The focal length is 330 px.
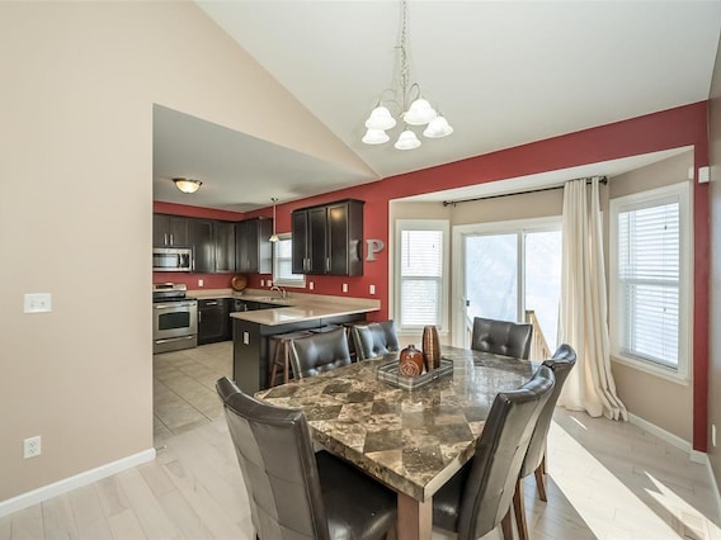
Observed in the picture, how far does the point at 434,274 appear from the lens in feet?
14.6

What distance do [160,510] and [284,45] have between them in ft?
11.4

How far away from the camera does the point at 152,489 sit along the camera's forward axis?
208cm

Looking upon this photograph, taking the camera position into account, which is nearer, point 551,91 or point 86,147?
point 86,147

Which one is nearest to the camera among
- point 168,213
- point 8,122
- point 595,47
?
point 8,122

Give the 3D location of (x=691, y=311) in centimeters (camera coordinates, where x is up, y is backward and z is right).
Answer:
(-32, -263, 253)

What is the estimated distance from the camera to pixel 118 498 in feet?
6.55

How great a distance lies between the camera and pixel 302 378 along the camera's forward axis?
206 cm

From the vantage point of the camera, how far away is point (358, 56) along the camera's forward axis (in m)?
2.73

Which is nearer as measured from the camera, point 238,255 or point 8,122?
point 8,122

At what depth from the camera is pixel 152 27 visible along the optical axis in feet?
7.96

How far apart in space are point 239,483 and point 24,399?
1380 millimetres

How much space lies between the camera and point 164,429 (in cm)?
284

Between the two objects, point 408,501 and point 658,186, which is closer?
point 408,501

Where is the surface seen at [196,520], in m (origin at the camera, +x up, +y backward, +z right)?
(-1.41, -1.85, -0.93)

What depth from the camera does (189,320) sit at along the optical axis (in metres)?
5.63

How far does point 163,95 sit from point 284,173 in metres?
1.75

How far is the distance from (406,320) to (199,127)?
3.22 metres

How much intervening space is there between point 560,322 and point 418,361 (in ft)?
7.76

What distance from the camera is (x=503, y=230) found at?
407cm

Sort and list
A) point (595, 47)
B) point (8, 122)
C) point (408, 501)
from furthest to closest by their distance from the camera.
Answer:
point (595, 47) > point (8, 122) > point (408, 501)

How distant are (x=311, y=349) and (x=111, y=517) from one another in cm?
144

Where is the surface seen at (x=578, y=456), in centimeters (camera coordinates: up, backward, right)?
(-142, -256, 164)
